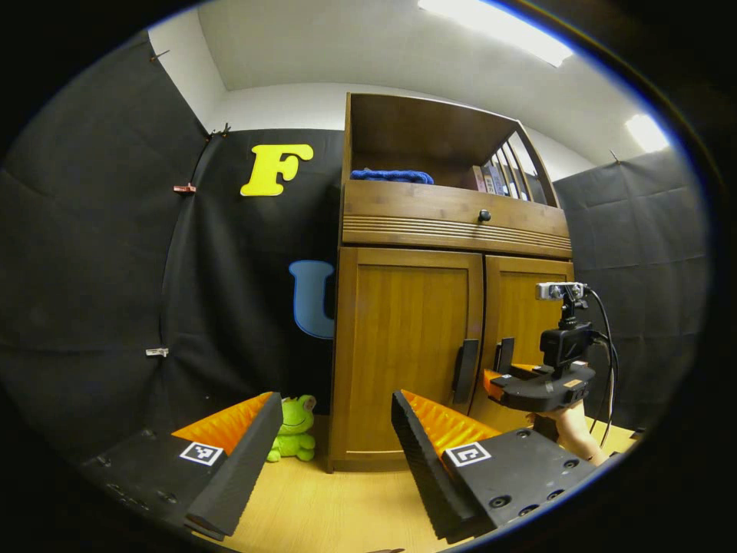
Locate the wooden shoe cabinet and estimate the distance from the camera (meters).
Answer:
(414,308), 0.452 meters

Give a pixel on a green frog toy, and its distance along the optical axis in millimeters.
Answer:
[295,430], 481 millimeters

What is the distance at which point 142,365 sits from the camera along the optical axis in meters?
0.499

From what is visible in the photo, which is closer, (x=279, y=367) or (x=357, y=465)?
(x=357, y=465)

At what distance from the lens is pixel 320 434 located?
0.687 m

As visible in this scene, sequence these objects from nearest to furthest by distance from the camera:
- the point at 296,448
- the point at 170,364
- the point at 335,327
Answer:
the point at 335,327 < the point at 296,448 < the point at 170,364

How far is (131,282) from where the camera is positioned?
1.630 ft

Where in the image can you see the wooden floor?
[322, 506]

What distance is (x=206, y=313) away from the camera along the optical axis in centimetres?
77.6

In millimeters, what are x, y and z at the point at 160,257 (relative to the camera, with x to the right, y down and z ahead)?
(-735, -82, 642)

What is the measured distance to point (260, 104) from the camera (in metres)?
0.976

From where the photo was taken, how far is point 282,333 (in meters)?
0.855

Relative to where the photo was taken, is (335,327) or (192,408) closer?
(335,327)

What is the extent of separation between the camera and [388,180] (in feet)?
1.760

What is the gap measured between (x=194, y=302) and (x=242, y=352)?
29.0 cm

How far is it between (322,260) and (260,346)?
17.31 inches

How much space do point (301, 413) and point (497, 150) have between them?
1228 mm

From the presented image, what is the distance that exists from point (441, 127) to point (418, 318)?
76.1 cm

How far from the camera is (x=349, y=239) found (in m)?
0.455

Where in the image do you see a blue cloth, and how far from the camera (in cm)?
(391, 175), 53.1 cm

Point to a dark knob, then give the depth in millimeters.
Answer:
(483,216), 468 millimeters

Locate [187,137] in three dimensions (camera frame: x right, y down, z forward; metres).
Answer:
(-0.735, -0.688, 0.670)
